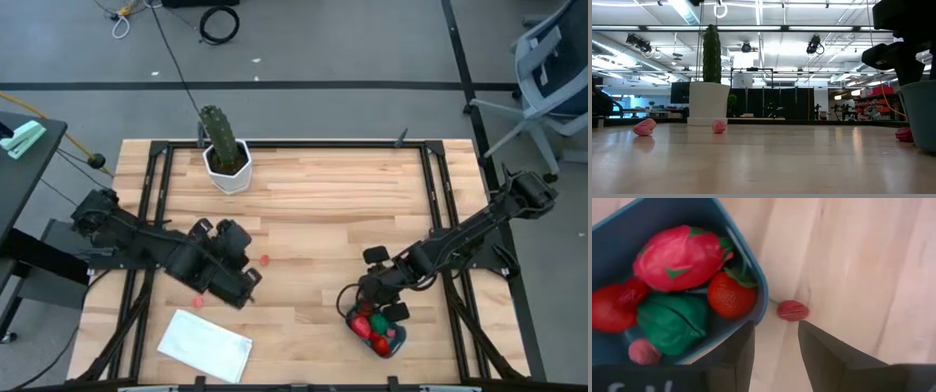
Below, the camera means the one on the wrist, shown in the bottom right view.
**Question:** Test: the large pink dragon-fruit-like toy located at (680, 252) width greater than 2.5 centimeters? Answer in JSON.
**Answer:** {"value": true}

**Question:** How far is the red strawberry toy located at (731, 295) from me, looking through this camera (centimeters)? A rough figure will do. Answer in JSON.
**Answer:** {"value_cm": 14}

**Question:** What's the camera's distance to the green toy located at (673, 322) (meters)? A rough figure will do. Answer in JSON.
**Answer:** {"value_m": 0.14}

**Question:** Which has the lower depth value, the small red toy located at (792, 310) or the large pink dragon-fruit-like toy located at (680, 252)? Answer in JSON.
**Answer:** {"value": "large pink dragon-fruit-like toy"}

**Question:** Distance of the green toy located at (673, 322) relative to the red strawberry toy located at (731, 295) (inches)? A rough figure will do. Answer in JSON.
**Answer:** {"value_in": 2}

